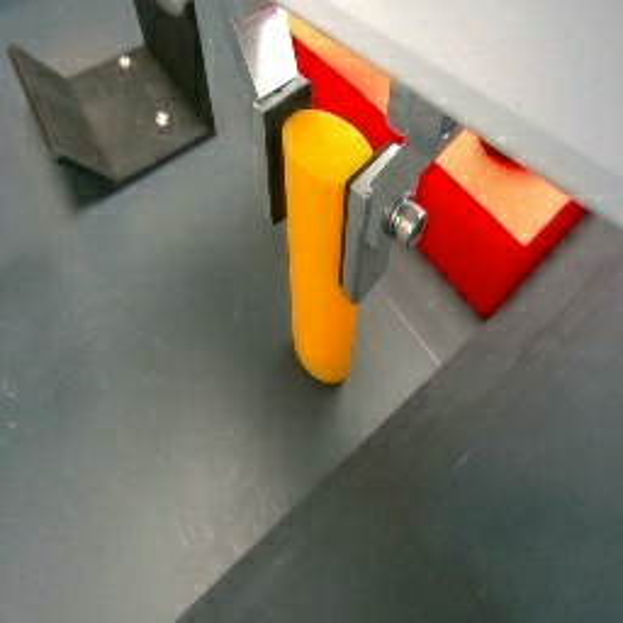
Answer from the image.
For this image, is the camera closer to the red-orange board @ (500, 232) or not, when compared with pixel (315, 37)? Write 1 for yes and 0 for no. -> 1
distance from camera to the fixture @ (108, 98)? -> The range from the camera to the fixture @ (108, 98) is 0.301 metres.
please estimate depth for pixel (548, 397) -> The scene depth at pixel (548, 397) is 0.138 metres.
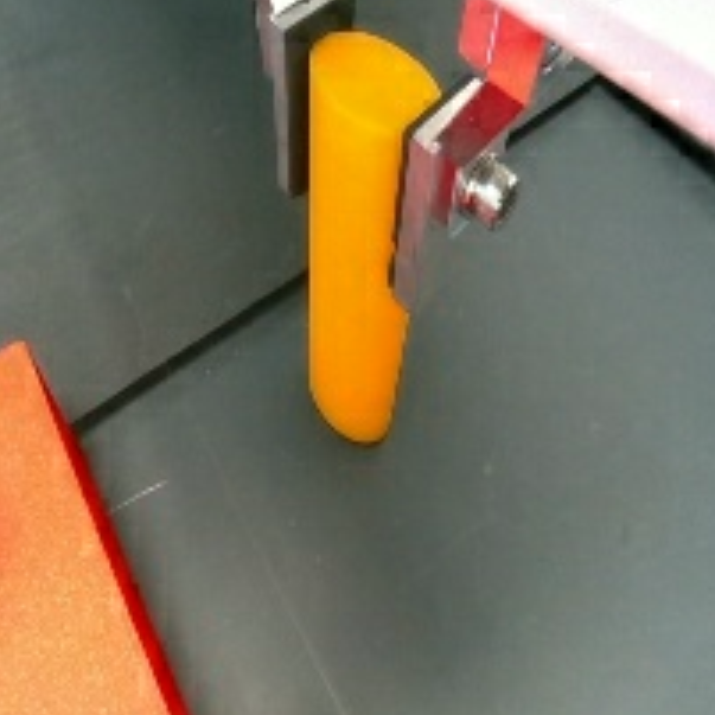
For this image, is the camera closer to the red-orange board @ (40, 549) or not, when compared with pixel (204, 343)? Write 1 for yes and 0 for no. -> 1
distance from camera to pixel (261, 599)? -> The range from the camera to pixel (261, 599) is 0.174 metres.
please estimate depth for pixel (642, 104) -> The scene depth at pixel (642, 104) is 0.299 metres.
